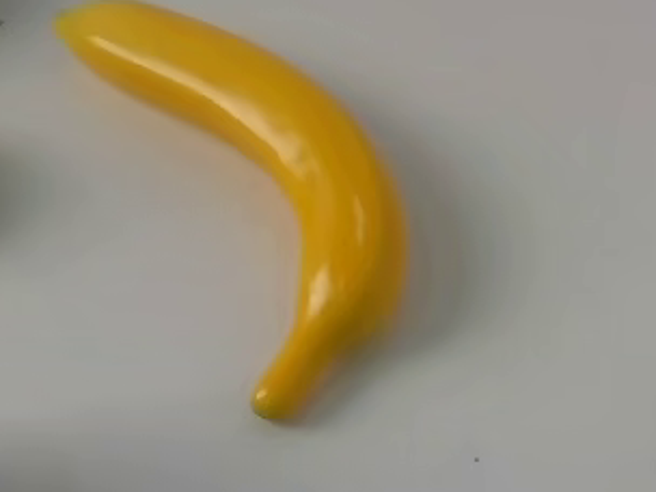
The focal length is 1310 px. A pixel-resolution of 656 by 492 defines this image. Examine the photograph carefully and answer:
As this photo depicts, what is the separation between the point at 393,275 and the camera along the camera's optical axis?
0.427 metres

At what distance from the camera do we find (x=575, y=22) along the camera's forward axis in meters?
0.526

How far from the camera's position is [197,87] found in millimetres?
473

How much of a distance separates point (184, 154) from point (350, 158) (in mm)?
74

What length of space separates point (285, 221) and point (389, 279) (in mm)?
56

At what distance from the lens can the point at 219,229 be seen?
46.4 centimetres

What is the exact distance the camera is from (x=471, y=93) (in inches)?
19.81

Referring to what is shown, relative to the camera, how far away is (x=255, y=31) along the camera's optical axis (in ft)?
1.713

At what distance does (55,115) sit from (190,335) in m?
0.114

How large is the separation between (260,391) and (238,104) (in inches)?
4.27

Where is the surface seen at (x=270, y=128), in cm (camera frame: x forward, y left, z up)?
(45.6, 2.0, 4.1)

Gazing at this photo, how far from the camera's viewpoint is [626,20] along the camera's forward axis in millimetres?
528

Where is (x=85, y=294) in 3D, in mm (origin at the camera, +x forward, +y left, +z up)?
(446, 83, -17)

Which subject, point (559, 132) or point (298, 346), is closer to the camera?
point (298, 346)

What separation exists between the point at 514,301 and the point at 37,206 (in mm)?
171

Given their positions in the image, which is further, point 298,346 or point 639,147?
point 639,147

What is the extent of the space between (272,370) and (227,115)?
0.101 metres

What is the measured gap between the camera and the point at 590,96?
1.651 ft

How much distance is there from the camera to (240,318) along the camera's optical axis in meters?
0.442

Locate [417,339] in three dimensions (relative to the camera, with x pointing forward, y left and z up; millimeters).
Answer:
(439, -29, -31)
